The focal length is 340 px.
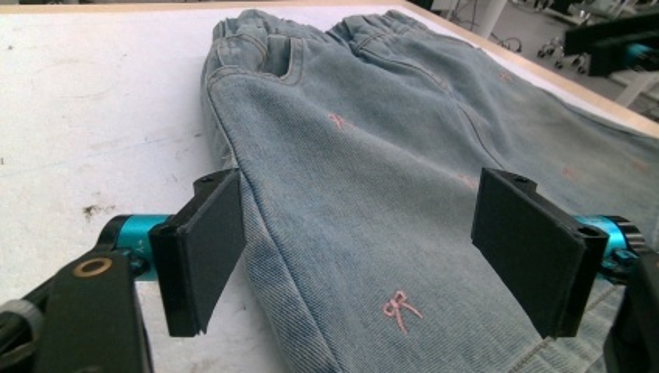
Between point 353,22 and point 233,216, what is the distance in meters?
0.26

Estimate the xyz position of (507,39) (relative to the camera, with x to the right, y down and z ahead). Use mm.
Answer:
(1483, -1224, 2794)

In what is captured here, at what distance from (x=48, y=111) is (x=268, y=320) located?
188 mm

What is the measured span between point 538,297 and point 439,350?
7.6 centimetres

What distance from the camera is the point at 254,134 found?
0.17 metres

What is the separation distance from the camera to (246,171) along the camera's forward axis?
159mm

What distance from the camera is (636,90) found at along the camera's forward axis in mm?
2189

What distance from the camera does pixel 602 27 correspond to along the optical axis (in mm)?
267

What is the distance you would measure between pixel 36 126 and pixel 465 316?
25.1 cm

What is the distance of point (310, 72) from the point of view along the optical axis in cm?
24.5

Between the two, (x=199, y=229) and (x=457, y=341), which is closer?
(x=199, y=229)

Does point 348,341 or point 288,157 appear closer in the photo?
point 348,341

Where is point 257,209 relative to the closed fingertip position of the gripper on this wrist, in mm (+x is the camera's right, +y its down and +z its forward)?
(-41, 3, 34)

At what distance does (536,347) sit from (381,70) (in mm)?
195

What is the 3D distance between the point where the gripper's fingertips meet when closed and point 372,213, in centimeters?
7.3

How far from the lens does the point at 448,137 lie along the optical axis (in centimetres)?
23.2

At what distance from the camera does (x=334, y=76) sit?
244mm

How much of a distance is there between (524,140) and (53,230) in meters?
0.31

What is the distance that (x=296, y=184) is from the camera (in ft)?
0.57

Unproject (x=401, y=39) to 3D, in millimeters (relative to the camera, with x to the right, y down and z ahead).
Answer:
(63, -128, 292)

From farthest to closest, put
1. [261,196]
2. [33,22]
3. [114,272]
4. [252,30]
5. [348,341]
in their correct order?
[33,22], [252,30], [261,196], [348,341], [114,272]

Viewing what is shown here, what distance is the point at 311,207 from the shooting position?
0.17 m

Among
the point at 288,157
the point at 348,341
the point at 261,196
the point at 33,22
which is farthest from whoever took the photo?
the point at 33,22

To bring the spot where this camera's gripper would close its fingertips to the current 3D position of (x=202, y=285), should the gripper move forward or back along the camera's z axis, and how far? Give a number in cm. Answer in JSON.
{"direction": "back", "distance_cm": 3.8}

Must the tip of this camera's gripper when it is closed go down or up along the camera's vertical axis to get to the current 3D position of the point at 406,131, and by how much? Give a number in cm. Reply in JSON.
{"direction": "up", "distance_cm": 4.4}

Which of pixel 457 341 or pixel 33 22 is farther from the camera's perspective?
pixel 33 22

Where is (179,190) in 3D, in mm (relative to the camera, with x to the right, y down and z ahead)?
(-80, 2, 178)
